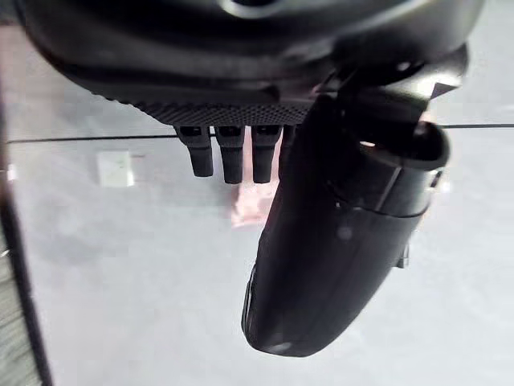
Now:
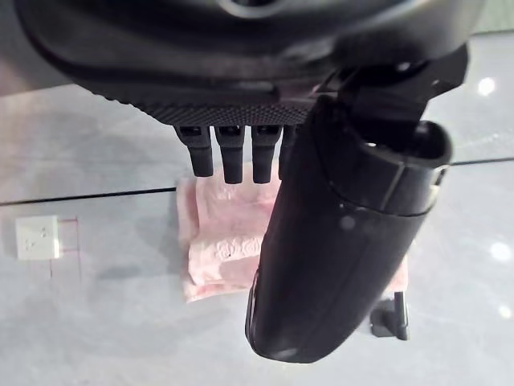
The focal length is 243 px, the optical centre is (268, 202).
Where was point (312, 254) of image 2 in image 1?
on the gripper
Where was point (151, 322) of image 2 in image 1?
[203, 238]
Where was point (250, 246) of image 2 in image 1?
hidden
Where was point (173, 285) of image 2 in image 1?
[221, 214]
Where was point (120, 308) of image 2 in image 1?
[180, 226]
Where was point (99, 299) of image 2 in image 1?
[164, 218]
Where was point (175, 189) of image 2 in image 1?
hidden
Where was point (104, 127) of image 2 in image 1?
hidden
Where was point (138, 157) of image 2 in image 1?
hidden
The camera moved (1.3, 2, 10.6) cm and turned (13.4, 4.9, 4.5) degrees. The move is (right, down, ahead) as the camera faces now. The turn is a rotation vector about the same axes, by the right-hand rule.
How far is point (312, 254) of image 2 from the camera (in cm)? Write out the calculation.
Same point in image 1: it moves with the camera, so can't triangulate
Depth ≈ 5.3 cm
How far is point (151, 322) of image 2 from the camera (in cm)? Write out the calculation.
Same point in image 1: (203, 238)
Lens distortion: small
With the camera's turn undone = (203, 238) rotated by (-13.4, -4.9, -4.5) degrees = (180, 308)
Shift in x = 180 - 151 = 29 px
Pixels from centre = 180 - 268 = -88 px
Depth = (focal length · move right - pixels from centre · move ahead) / shift = (243 · 1.3 - (-88) · 10.6) / 29 = (315.9 - (-932.8)) / 29 = 1248.7 / 29 = 43.1 cm
